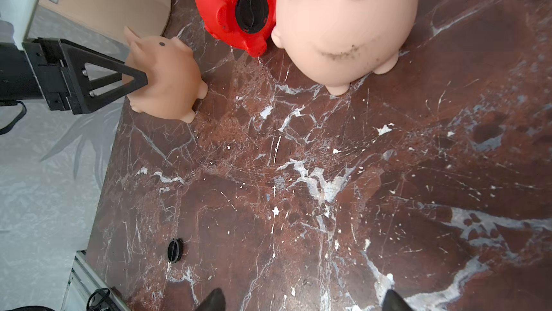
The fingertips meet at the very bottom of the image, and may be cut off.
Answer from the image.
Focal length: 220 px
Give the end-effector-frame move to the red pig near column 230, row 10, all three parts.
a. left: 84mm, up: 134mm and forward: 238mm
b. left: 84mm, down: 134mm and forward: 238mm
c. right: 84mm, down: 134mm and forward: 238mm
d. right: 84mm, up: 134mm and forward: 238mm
a. left: 84mm, up: 134mm and forward: 238mm
